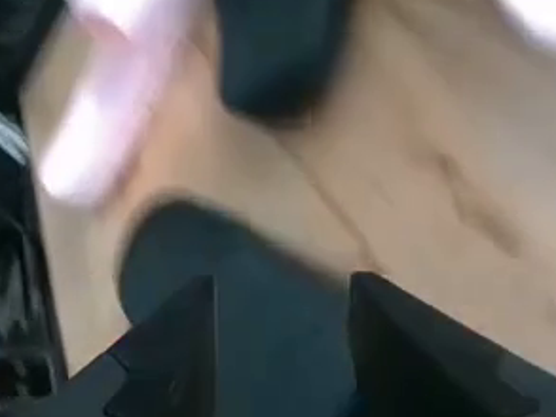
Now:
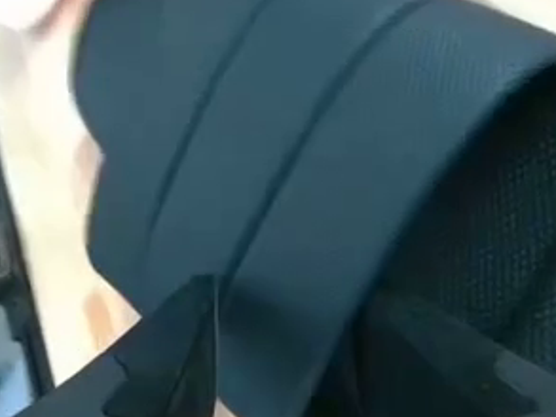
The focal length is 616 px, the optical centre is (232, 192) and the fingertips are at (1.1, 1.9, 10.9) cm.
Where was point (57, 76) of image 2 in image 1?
[107, 252]
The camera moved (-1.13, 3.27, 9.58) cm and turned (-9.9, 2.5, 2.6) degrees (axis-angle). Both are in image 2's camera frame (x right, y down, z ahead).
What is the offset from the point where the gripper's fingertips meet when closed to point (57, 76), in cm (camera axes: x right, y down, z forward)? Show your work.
In image 1: (107, 252)
Lens distortion: small
With the camera's turn undone = (107, 252) rotated by (9.9, -2.5, -2.6) degrees = (80, 152)
Parallax in y = 152 - 76 = 76 px
Pixels from centre = 152 - 192 = -40 px
Depth = (focal length * move down - pixels from centre * move ahead) / parallax = (616 * 3.27 - (-40) * 9.58) / 76 = (2014.32 - (-383.2)) / 76 = 2397.52 / 76 = 31.5 cm
Right of the camera = (x - centre x) * depth / focal length = (57 - 232) * 31.5 / 616 = -8.9 cm
Down from the camera = (y - centre y) * depth / focal length = (76 - 192) * 31.5 / 616 = -5.9 cm
From the fingertips = (right, down, depth) - fingertips = (-8.9, -5.9, 31.5) - (1.1, 1.9, 10.9) = (-10.0, -7.8, 20.6) cm
Between the fingers? no
